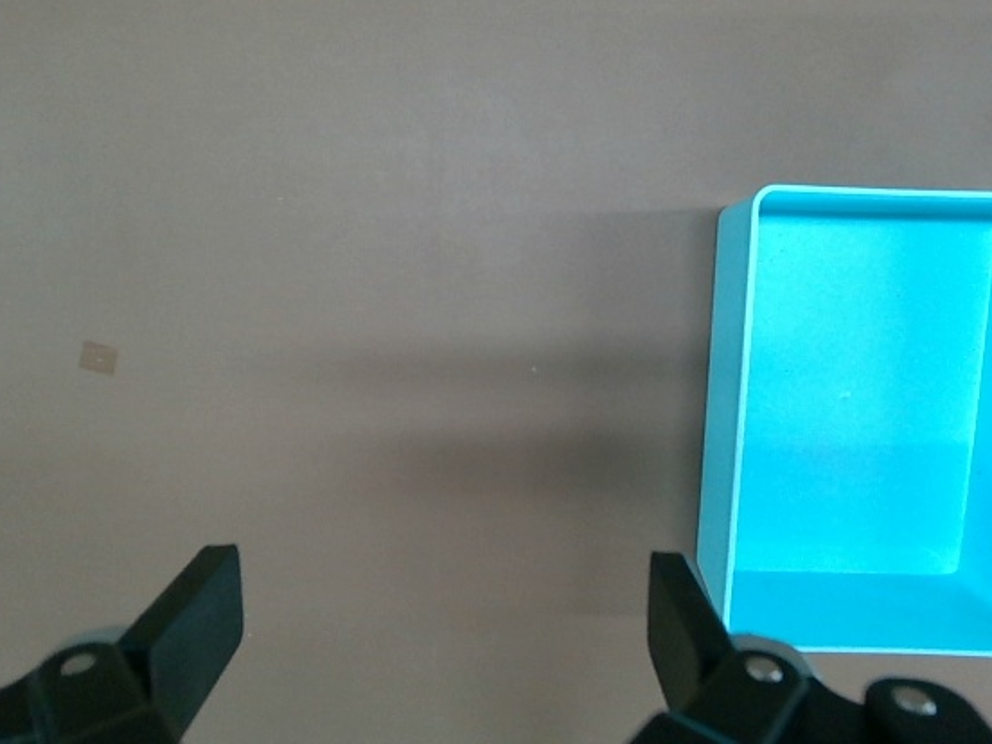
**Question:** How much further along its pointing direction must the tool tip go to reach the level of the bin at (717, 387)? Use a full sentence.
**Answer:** Measured along the approach axis, the fingertips are short of the bin at (717, 387) by 36 centimetres.

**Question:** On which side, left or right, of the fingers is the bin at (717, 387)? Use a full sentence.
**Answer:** Relative to my fingers, the bin at (717, 387) is on my right.

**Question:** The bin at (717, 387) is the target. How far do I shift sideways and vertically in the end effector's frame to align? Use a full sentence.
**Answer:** The alignment correction needed for the bin at (717, 387) in gripper coordinates is 18 centimetres right and 4 centimetres down.

